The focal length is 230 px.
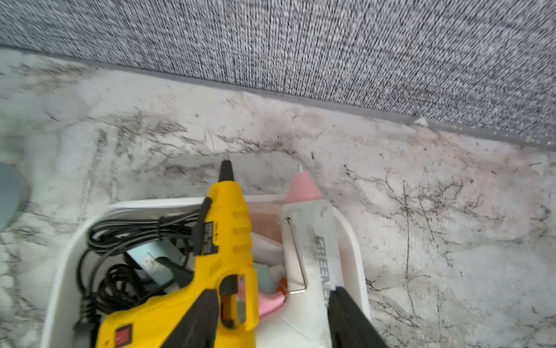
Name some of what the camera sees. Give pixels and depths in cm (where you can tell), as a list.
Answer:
- back wall (308, 31): 24.4 cm
- white glue gun (311, 258): 15.8 cm
- yellow glue gun (225, 258)

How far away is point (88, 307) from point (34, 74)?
31.4 centimetres

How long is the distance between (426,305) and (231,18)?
0.353m

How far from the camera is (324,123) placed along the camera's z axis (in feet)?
0.985

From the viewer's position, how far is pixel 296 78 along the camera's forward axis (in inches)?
11.62

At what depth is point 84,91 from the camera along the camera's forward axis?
0.294m

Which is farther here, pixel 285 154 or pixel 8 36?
pixel 8 36

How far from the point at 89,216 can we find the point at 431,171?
0.409 meters

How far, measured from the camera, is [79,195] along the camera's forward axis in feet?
0.831

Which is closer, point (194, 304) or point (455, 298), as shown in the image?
point (194, 304)

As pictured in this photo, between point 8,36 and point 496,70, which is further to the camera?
point 8,36

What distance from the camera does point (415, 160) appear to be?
292mm

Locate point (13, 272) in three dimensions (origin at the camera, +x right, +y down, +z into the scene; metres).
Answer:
(-0.273, 0.095, 0.226)

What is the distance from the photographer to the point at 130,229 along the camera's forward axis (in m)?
0.185

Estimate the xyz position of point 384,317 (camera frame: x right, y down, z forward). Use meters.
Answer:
(0.110, 0.139, 0.236)

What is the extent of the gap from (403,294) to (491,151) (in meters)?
0.215

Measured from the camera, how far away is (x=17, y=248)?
233mm

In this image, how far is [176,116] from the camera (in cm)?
29.1
